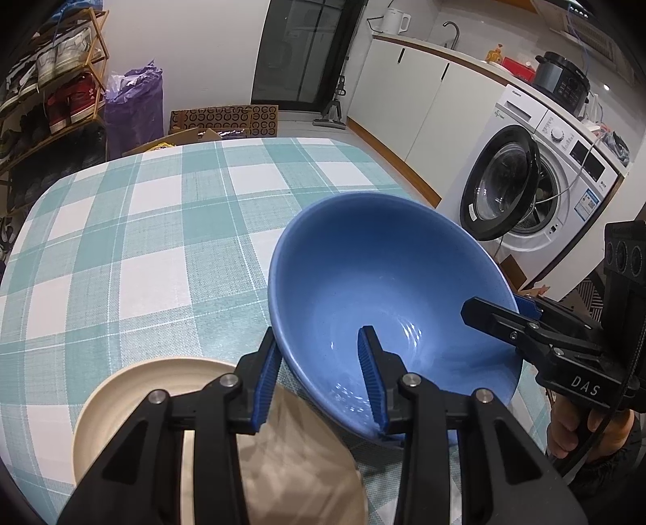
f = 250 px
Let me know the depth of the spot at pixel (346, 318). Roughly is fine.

18 centimetres.

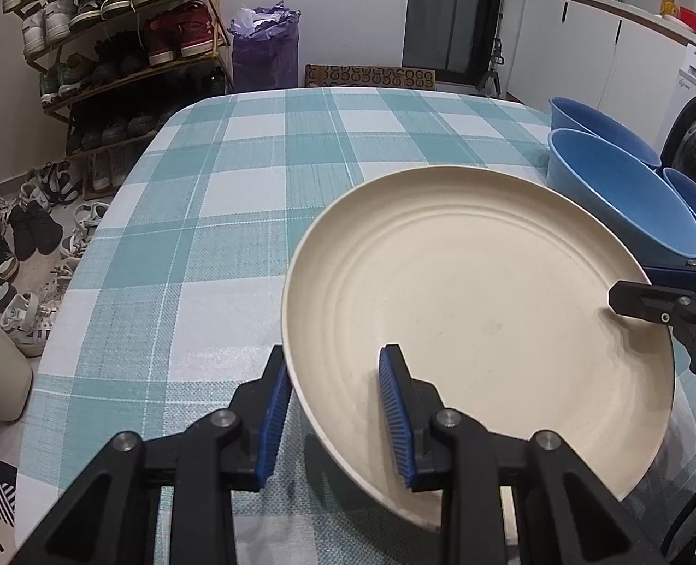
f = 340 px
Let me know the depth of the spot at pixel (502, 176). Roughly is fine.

19 centimetres.

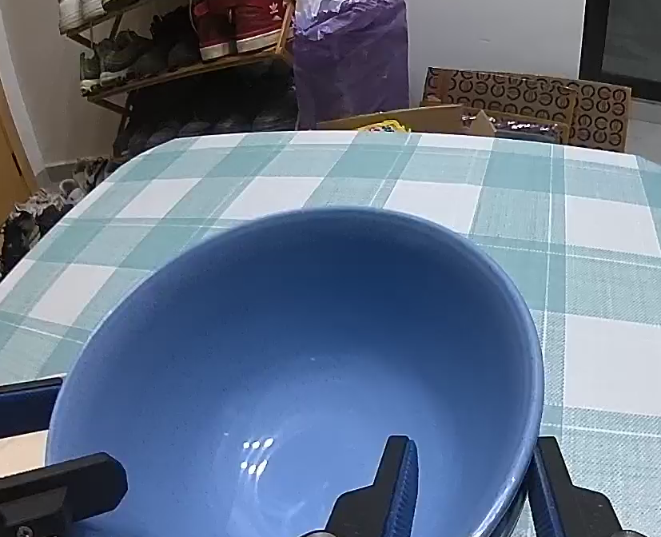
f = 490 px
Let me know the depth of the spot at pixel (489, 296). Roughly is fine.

16 centimetres.

